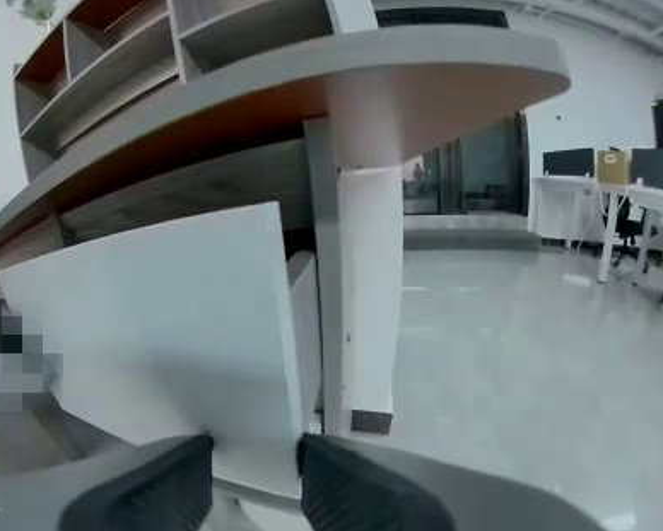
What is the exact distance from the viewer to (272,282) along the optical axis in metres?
0.087

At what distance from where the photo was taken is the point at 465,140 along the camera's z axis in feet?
8.871

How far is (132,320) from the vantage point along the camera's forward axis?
3.56 inches

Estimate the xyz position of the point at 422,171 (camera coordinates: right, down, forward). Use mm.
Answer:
(1006, -1012, 2876)

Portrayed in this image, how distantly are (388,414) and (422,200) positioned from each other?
2.664 metres

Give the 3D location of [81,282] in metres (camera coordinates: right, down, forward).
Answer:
(-0.119, 0.004, 0.088)

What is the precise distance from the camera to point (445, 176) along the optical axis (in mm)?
2826

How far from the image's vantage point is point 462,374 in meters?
0.977

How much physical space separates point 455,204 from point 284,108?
3.204 meters

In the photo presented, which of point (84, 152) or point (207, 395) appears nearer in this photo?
point (84, 152)

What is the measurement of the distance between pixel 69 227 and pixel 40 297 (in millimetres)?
88

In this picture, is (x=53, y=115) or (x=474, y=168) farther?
(x=474, y=168)

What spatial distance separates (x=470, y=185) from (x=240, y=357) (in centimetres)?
328.8

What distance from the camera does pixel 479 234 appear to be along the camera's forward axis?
2784 millimetres

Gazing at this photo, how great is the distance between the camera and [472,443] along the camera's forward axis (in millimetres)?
675

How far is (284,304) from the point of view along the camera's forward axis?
3.57 inches

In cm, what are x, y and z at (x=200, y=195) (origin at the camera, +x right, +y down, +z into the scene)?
(-6.9, -4.1, 13.0)

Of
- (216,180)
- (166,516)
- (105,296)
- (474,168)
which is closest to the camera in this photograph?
(166,516)

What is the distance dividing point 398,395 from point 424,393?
9.5 cm

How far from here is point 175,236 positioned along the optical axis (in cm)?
8.5

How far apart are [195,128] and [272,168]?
44 mm

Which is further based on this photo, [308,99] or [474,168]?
[474,168]

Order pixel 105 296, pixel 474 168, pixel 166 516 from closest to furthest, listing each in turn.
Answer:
pixel 166 516 → pixel 105 296 → pixel 474 168
